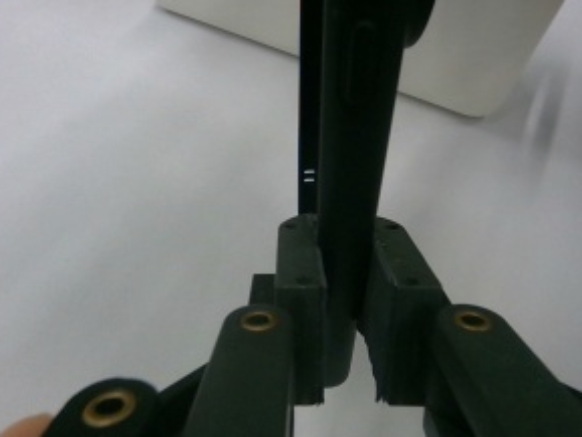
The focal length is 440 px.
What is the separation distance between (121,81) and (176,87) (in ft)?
0.116

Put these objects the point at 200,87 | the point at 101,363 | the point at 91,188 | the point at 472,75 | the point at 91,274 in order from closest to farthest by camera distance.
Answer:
1. the point at 101,363
2. the point at 91,274
3. the point at 91,188
4. the point at 472,75
5. the point at 200,87

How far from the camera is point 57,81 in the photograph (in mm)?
278

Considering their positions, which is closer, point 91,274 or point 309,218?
point 309,218

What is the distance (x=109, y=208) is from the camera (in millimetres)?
218

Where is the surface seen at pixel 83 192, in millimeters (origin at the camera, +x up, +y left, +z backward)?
(13, 105, -223)

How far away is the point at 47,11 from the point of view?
33.0cm

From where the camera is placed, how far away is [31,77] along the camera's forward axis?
27.9cm

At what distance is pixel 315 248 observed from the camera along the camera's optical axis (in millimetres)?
92

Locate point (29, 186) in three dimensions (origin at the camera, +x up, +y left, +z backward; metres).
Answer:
(0.016, 0.132, -0.223)

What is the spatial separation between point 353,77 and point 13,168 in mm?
224

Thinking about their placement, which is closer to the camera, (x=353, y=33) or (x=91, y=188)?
(x=353, y=33)

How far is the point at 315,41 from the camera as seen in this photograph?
0.101 metres

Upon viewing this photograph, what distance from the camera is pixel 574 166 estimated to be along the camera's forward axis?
10.29 inches

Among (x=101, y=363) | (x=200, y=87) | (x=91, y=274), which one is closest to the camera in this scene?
(x=101, y=363)

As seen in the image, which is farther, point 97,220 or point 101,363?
point 97,220

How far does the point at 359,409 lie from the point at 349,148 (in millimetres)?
125

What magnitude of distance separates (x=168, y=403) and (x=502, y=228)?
20.9 centimetres

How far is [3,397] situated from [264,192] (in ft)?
0.460

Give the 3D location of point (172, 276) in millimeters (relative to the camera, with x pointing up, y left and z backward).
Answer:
(-26, 53, -196)

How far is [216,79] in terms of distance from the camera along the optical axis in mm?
291

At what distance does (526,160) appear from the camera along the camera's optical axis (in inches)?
10.30

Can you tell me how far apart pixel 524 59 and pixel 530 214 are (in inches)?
3.47
